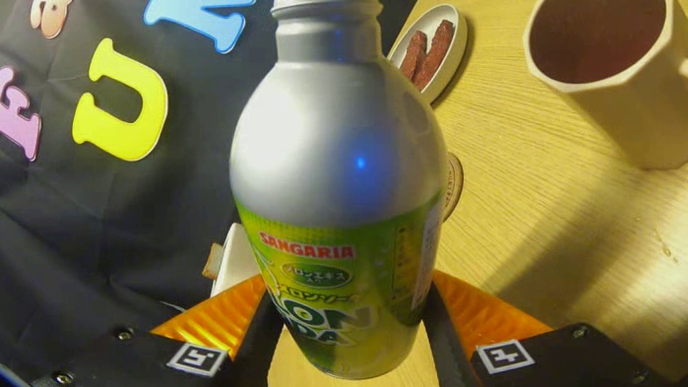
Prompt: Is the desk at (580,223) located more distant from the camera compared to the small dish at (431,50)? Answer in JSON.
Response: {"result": false}

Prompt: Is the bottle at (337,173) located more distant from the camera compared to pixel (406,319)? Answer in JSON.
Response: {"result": false}

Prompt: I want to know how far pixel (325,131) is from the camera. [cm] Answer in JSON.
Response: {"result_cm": 7.3}

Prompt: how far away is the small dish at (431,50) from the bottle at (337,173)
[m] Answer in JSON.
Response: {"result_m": 0.432}

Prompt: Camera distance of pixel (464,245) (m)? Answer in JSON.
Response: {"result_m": 0.264}

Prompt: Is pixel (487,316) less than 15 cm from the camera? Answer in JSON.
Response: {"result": true}

